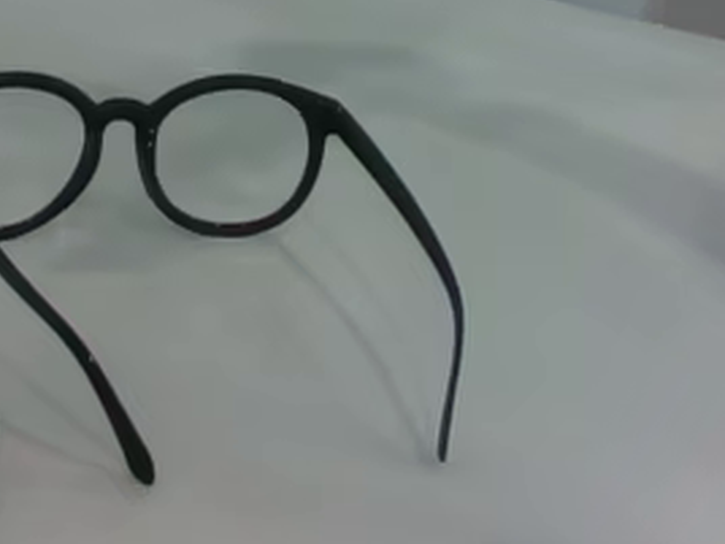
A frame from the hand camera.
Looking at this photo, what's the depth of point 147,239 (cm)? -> Approximately 54 cm
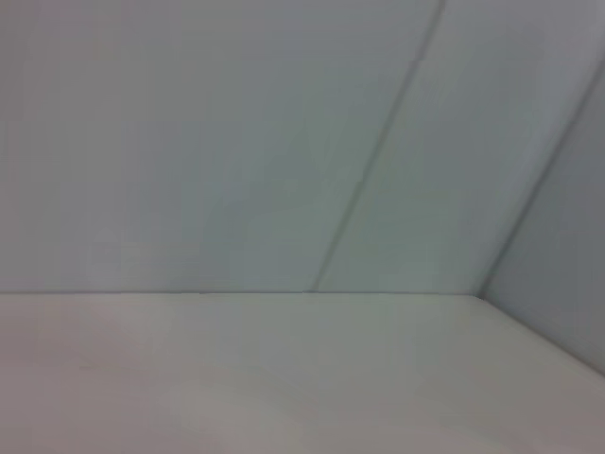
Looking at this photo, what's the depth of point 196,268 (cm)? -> Approximately 46 cm
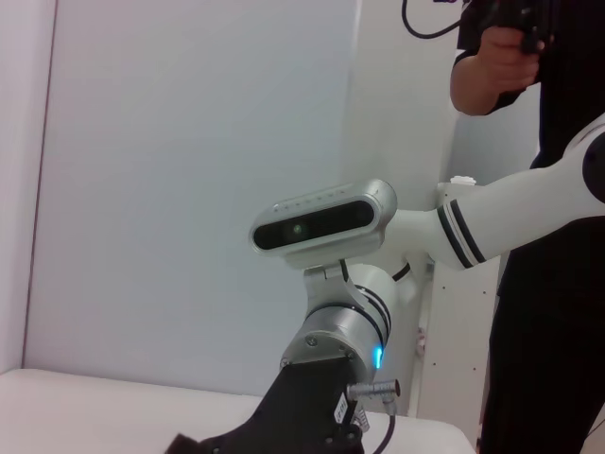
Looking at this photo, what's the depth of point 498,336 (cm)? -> Approximately 102 cm
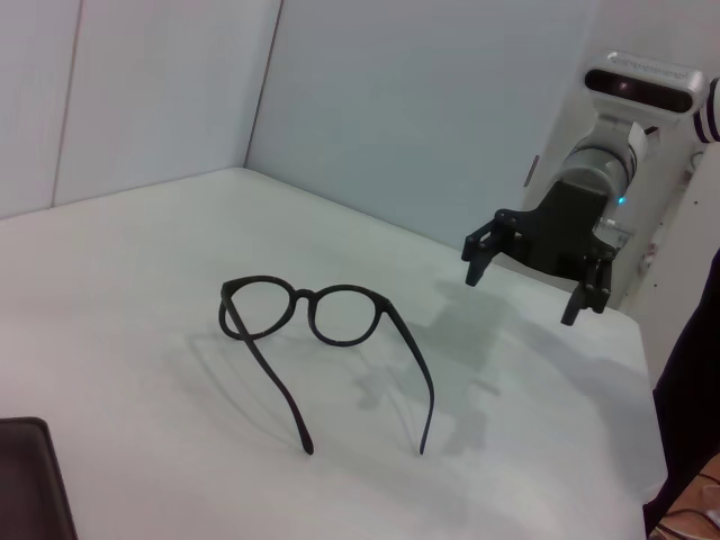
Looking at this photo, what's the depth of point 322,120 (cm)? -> Approximately 97 cm
